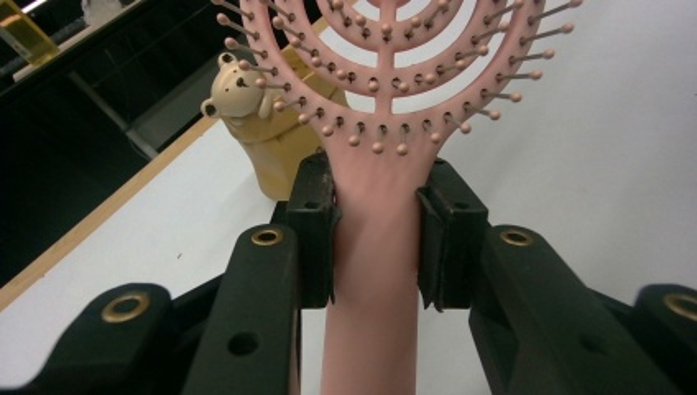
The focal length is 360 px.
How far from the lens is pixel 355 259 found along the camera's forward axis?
93mm

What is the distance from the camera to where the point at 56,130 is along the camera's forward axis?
1.294 metres

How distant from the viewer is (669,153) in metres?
0.166

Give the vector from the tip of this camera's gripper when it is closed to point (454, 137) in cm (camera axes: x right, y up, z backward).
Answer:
(6.0, 4.5, -11.9)

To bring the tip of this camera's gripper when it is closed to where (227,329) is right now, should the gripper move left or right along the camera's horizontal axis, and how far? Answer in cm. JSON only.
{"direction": "left", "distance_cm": 2.9}

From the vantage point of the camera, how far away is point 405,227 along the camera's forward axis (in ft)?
0.305

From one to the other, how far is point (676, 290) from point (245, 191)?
10.47 inches

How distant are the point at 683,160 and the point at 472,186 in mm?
92

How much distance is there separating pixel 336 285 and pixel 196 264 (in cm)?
18.9

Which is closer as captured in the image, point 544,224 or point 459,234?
point 459,234

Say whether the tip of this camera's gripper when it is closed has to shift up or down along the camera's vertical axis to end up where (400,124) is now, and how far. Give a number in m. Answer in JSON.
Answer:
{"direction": "up", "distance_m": 0.026}

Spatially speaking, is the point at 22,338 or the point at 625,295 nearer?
the point at 625,295

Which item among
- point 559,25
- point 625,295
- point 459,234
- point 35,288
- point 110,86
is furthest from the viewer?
point 110,86

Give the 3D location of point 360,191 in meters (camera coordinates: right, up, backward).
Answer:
(0.004, 0.001, -0.094)

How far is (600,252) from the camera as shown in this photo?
5.85 inches

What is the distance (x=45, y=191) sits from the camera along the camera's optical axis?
1.368 metres

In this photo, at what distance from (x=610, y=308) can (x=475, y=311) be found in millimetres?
26

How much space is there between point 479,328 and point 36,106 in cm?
165.1

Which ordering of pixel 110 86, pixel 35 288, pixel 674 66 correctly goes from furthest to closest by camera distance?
pixel 110 86, pixel 35 288, pixel 674 66

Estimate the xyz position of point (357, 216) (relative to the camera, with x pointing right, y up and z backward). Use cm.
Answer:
(0.3, -0.5, -9.4)

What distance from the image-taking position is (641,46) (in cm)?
21.9

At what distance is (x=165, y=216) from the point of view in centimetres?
31.5

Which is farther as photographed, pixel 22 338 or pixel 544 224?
pixel 22 338

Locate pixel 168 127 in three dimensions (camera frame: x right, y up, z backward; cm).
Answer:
(-78.2, 30.2, -155.5)

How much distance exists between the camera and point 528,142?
204mm

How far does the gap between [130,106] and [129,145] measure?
0.541ft

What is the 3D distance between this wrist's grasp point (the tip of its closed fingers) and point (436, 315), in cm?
7.2
